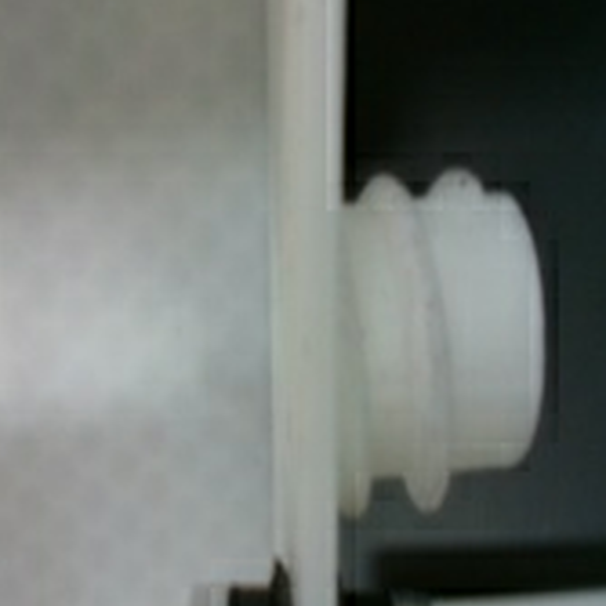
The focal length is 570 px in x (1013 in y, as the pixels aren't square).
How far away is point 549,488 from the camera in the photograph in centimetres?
11.8

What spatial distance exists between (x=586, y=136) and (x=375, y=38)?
40mm

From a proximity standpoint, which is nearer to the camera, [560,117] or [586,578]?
[560,117]

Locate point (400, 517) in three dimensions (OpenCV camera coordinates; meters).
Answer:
(0.019, 0.024, 0.115)

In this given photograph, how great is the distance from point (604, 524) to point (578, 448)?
0.042ft

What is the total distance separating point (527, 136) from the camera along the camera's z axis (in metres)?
0.10

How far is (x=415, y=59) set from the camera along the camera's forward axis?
0.320 feet

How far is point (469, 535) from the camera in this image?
118 millimetres

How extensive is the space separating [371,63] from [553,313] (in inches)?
1.77

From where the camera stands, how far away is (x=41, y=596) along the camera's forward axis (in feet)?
0.38

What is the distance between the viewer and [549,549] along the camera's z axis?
12.1 centimetres

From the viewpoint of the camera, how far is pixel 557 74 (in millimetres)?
102

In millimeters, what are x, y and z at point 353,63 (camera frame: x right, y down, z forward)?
(8, -22, 96)

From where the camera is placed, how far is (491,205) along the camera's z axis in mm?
102

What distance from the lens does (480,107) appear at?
10.1 cm

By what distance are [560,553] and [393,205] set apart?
58 mm

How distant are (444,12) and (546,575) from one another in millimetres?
70

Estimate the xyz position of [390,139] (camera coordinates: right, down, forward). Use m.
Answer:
(0.015, -0.016, 0.100)
